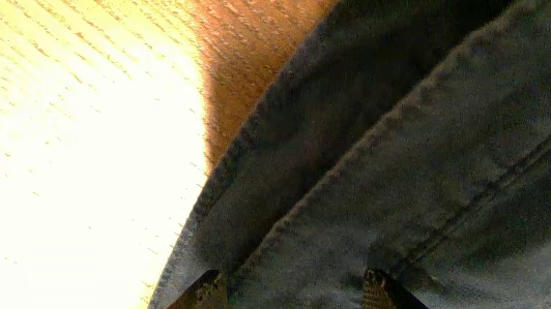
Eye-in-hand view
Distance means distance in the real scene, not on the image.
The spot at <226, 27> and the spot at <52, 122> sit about 5 cm from each other.
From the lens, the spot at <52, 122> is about 10 cm away.
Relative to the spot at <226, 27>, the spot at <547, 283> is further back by 3 cm.
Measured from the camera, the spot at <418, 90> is 9 cm away.
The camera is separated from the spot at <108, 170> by 10 cm.
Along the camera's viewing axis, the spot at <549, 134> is 10 cm out.
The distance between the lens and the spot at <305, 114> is 10 cm.
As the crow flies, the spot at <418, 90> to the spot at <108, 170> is 9 cm.
